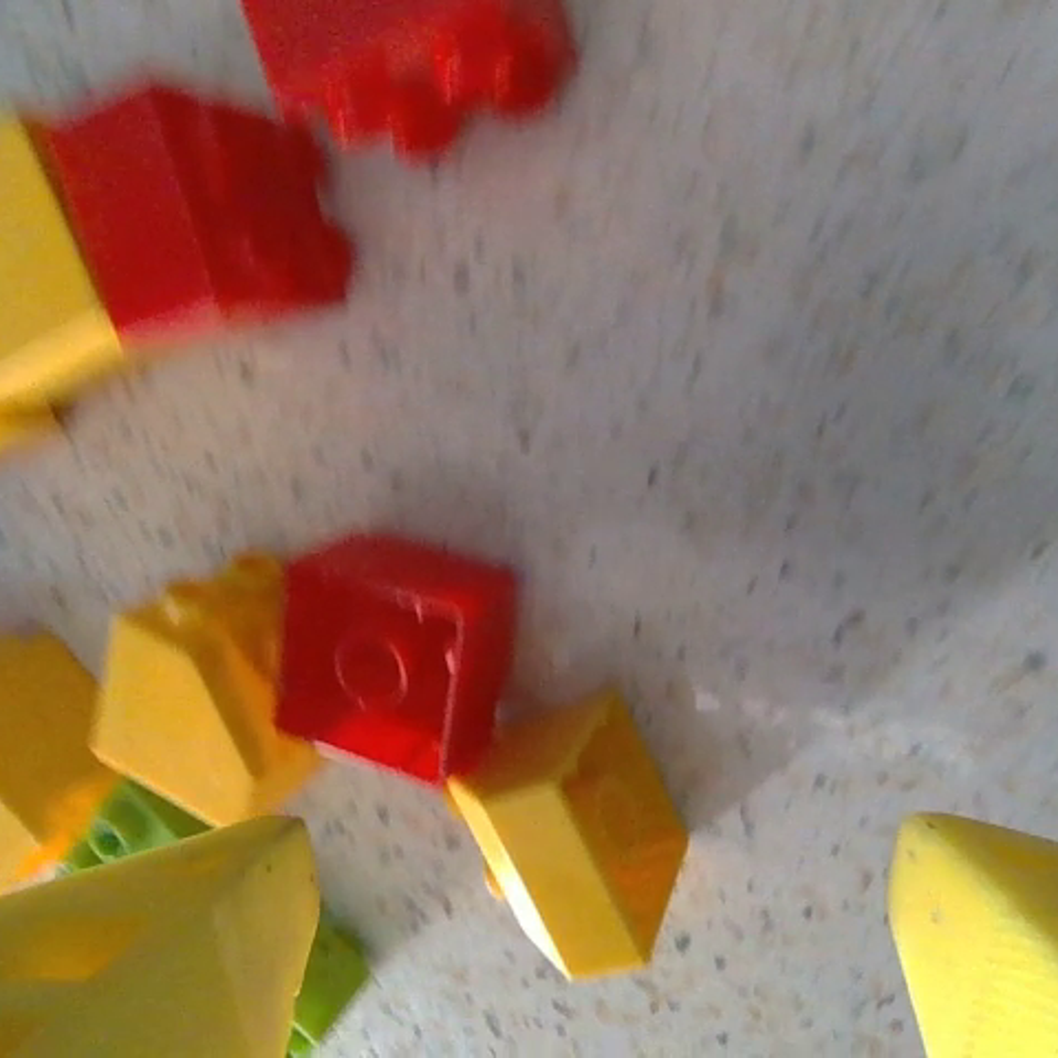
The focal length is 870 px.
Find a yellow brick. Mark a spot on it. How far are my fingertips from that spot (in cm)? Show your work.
Where the fingertips would meet: at (600, 858), depth ~ 9.3 cm
Yellow brick: at (574, 827), depth ~ 12.1 cm
Forward = object depth - fingertip depth = 12.1 - 9.3 = 2.8 cm
Right of the fingertips ~ -0.3 cm
Down from the fingertips ~ 0.6 cm
Straight-line distance = sqrt(forward**2 + right**2 + down**2) = sqrt(2.8**2 + (-0.3)**2 + 0.6**2) = 2.9 cm
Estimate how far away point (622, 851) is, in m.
0.13
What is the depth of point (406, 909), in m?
0.18
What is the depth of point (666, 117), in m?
0.12
